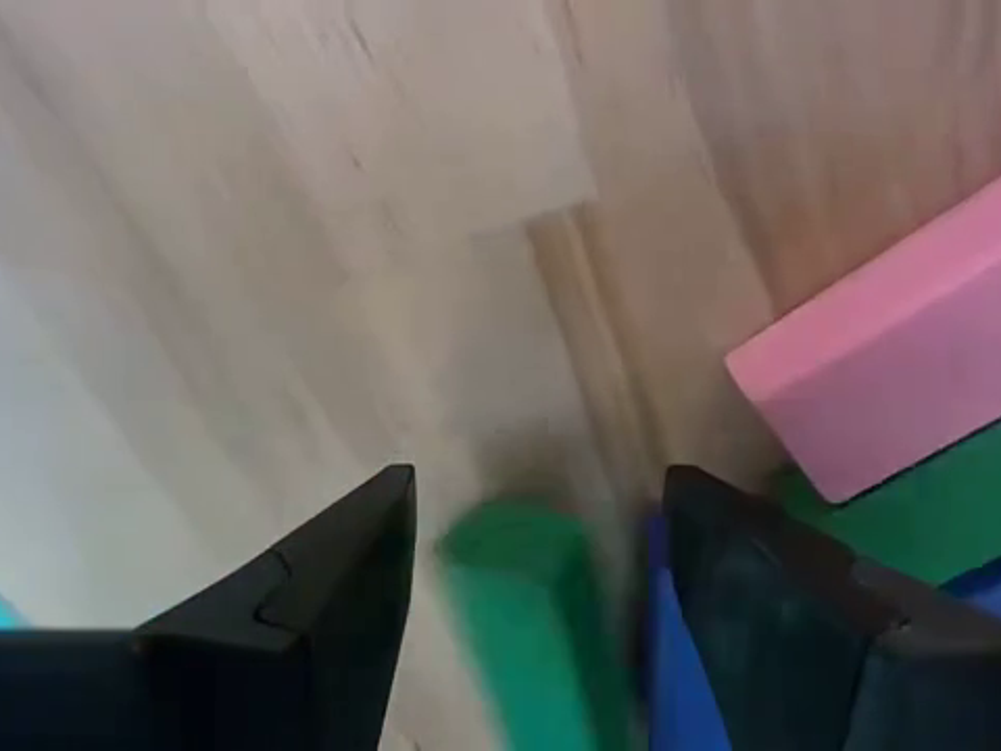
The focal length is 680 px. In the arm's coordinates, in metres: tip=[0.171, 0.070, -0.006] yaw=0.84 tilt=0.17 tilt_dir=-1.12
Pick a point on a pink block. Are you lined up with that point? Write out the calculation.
Pink block: at (997, 303)
Spot straight below the gripper: (547, 466)
Error right in the picture ≈ 0.059 m
Error up in the picture ≈ 0.035 m
Picture right, in the arm's axes = (cos(yaw), sin(yaw)) = (cos(0.84), sin(0.84)) = (0.667, 0.745)
Picture up, in the arm's axes = (-sin(yaw), cos(yaw)) = (-0.745, 0.667)
Move = error right × picture right + error up × picture up = 0.059 × (0.667, 0.745) + 0.035 × (-0.745, 0.667) = (0.013, 0.067) m
New position = tip + move = (0.171, 0.070) + (0.013, 0.067) = (0.184, 0.137) m
Distance to move = √(0.013² + 0.067²) = 0.068 m
Lined up (within 0.02 m)? 0.068 ≥ 0.02, so no
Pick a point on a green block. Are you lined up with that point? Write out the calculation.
Green block: at (520, 580)
Spot straight below the gripper: (547, 466)
Error right in the picture ≈ -0.004 m
Error up in the picture ≈ -0.015 m
Picture right, in the arm's axes = (cos(yaw), sin(yaw)) = (cos(0.84), sin(0.84)) = (0.667, 0.745)
Picture up, in the arm's axes = (-sin(yaw), cos(yaw)) = (-0.745, 0.667)
Move = error right × picture right + error up × picture up = -0.004 × (0.667, 0.745) + (-0.015) × (-0.745, 0.667) = (0.009, -0.013) m
New position = tip + move = (0.171, 0.070) + (0.009, -0.013) = (0.180, 0.057) m
Distance to move = √(0.009² + (-0.013)²) = 0.016 m
Lined up (within 0.02 m)? 0.016 < 0.02, so yes
